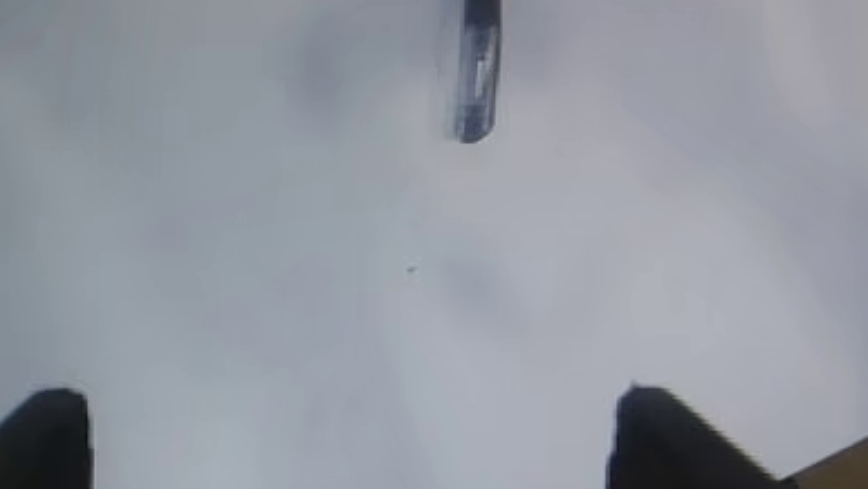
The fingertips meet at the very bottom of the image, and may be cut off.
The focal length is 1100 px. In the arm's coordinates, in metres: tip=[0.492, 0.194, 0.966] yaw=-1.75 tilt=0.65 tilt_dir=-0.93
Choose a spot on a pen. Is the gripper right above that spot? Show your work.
Pen: at (478, 75)
Where the gripper would land: (8, 351)
Error right in the picture ≈ 0.147 m
Error up in the picture ≈ 0.087 m
Picture right, in the arm's axes = (cos(yaw), sin(yaw)) = (cos(-1.75), sin(-1.75)) = (-0.178, -0.984)
Picture up, in the arm's axes = (-sin(yaw), cos(yaw)) = (0.984, -0.178)
Move = error right × picture right + error up × picture up = 0.147 × (-0.178, -0.984) + 0.087 × (0.984, -0.178) = (0.059, -0.160) m
Target = tip + move = (0.492, 0.194) + (0.059, -0.160) = (0.551, 0.034) m
Distance to move = √(0.059² + (-0.160)²) = 0.171 m
Lined up (within 0.02 m)? 0.171 ≥ 0.02, so no
